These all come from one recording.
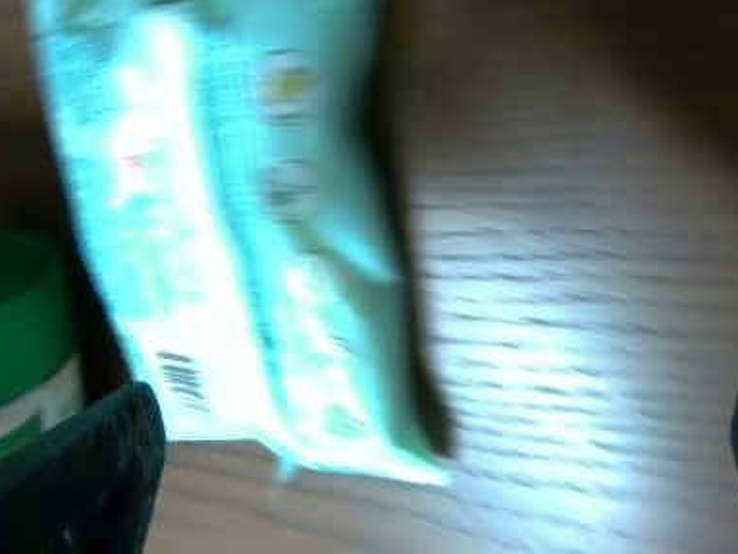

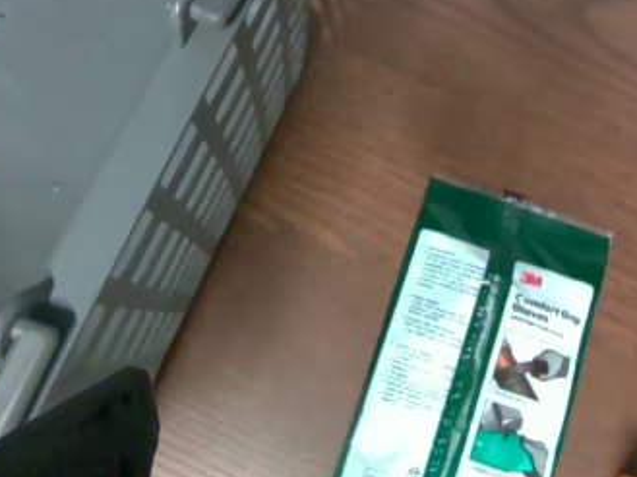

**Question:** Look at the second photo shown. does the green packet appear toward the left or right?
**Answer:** Right.

